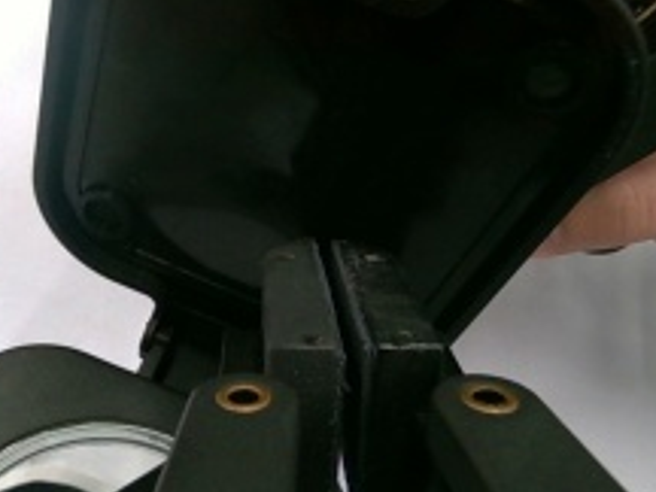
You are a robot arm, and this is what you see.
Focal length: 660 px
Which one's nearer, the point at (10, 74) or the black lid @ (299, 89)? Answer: black lid @ (299, 89)
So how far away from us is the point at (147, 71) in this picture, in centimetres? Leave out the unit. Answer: 9.1
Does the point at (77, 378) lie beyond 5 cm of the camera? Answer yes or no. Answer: Yes.
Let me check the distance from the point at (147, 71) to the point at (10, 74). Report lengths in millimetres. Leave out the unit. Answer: 191
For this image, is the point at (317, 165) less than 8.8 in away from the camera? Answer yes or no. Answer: Yes.
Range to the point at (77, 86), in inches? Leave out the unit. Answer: 3.6
